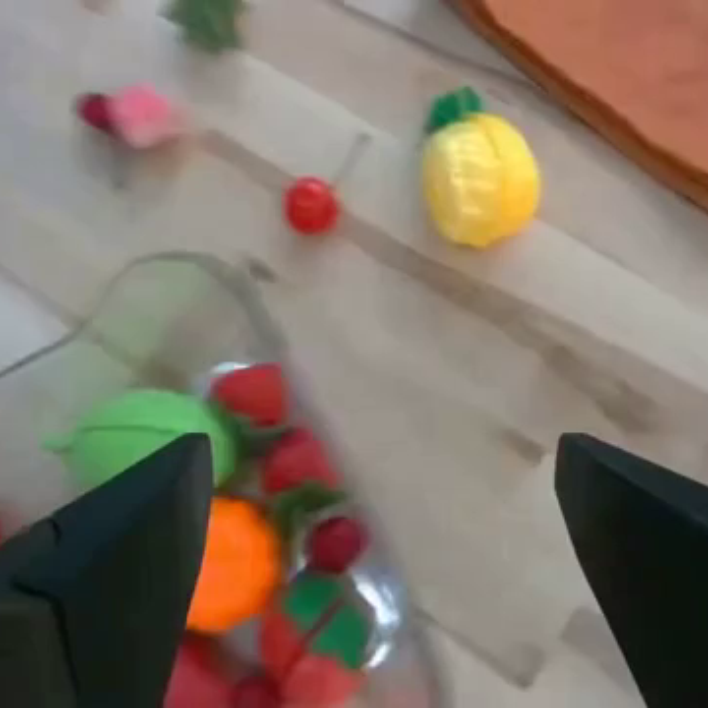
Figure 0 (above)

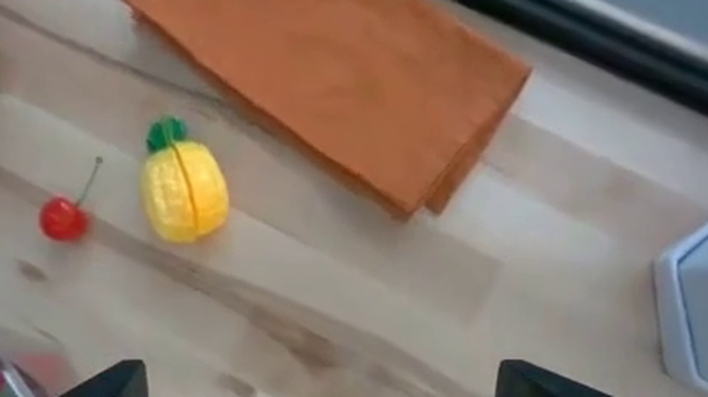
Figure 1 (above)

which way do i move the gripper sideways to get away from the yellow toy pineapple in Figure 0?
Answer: left
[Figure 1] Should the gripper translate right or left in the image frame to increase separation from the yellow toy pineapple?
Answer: right
